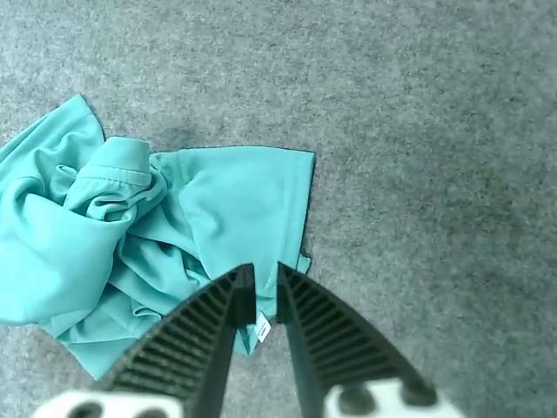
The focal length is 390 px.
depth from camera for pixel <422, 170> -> 0.277 m.
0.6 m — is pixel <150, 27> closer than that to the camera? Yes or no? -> Yes.
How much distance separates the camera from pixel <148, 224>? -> 0.269 m.
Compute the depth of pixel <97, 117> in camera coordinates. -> 0.304 m.
